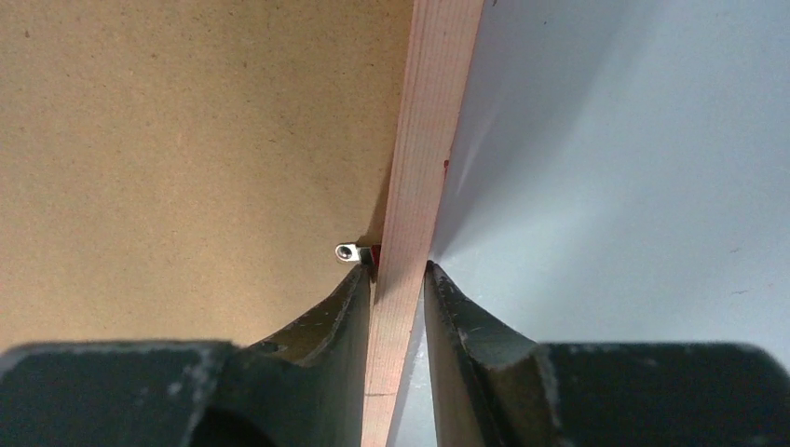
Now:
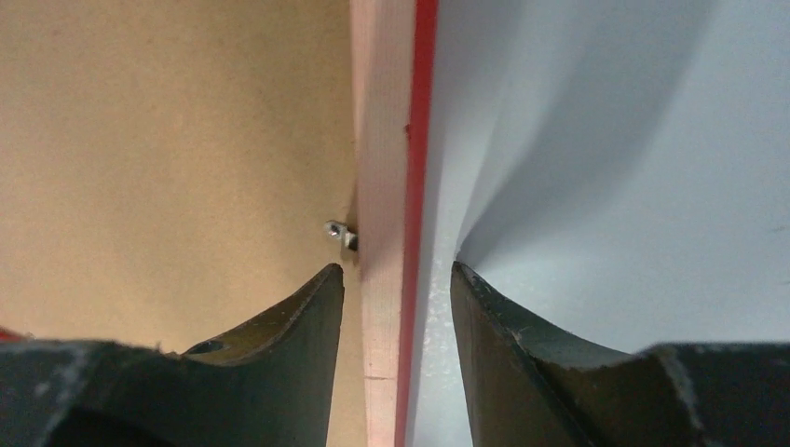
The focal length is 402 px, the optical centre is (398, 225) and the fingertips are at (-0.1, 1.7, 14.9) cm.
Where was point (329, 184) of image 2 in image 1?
[347, 209]
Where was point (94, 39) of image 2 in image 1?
[80, 46]
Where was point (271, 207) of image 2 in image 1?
[276, 229]
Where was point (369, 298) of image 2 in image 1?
[380, 318]
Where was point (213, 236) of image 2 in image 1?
[200, 258]
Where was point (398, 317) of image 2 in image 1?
[407, 334]
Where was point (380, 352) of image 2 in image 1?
[383, 369]
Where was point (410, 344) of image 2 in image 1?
[404, 358]
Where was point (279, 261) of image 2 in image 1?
[278, 283]
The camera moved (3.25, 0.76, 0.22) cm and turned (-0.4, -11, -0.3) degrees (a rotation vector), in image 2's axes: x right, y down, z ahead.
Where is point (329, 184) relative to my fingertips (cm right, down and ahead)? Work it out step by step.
Same point in image 1: (347, 209)
Lens distortion: small
With the camera's turn undone = (347, 209) rotated by (0.4, 11, 0.3) degrees = (425, 206)
Parallax in x = 425 - 329 = 96 px
Pixels from centre = 425 - 398 = 27 px
Depth = (focal length * move right - pixels from centre * move ahead) / parallax = (402 * 3.25 - 27 * 0.22) / 96 = (1306.5 - 5.94) / 96 = 1300.56 / 96 = 13.5 cm
Right of the camera = (x - centre x) * depth / focal length = (329 - 398) * 13.5 / 402 = -2.3 cm
Down from the camera = (y - centre y) * depth / focal length = (184 - 225) * 13.5 / 402 = -1.4 cm
From the fingertips = (right, down, depth) - fingertips = (-2.3, -1.4, 13.5) - (-0.1, 1.7, 14.9) = (-2.2, -3.1, -1.4) cm
Between the fingers? no
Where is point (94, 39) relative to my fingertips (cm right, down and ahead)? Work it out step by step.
Same point in image 1: (80, 46)
Lens distortion: small
With the camera's turn undone = (80, 46) rotated by (0.4, 11, 0.3) degrees = (190, 63)
Parallax in x = 190 - 94 = 96 px
Pixels from centre = 190 - 398 = -208 px
Depth = (focal length * move right - pixels from centre * move ahead) / parallax = (402 * 3.25 - (-208) * 0.22) / 96 = (1306.5 - (-45.76)) / 96 = 1352.26 / 96 = 14.1 cm
Right of the camera ≈ -10.8 cm
Down from the camera ≈ -6.7 cm
From the fingertips = (right, down, depth) - fingertips = (-10.8, -6.7, 14.1) - (-0.1, 1.7, 14.9) = (-10.7, -8.4, -0.8) cm
Between the fingers? no
